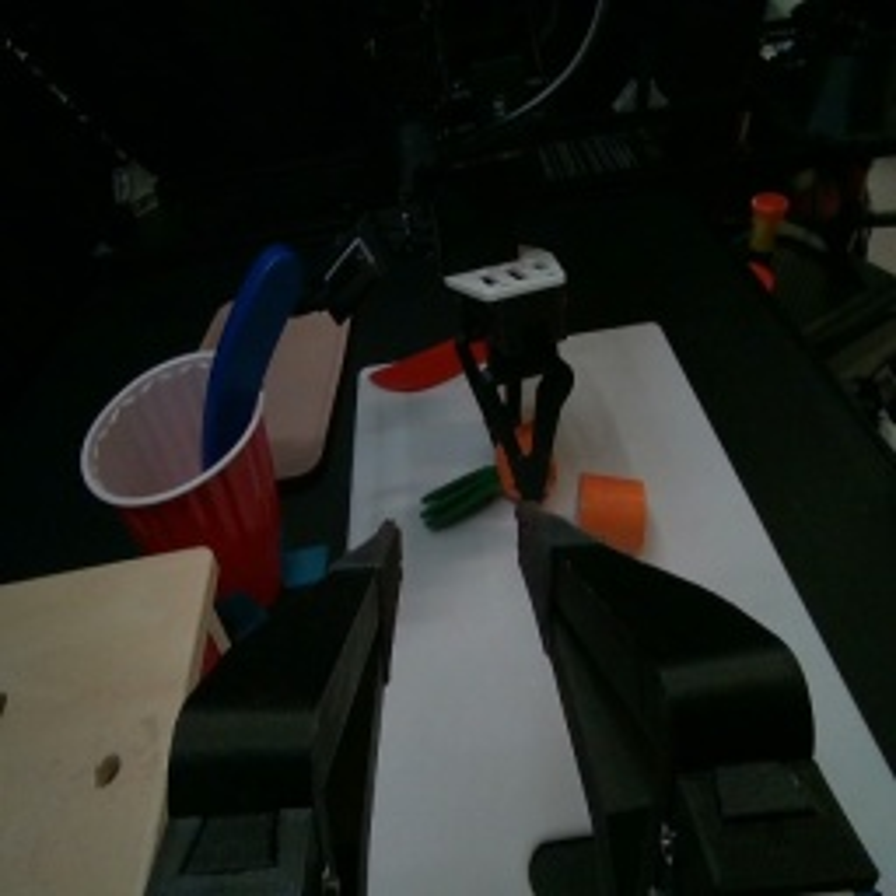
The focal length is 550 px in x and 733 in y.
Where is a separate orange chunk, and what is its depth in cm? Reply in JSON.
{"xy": [617, 509], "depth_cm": 33.5}
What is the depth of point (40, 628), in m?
0.22
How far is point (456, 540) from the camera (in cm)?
37.1
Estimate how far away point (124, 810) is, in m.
0.17
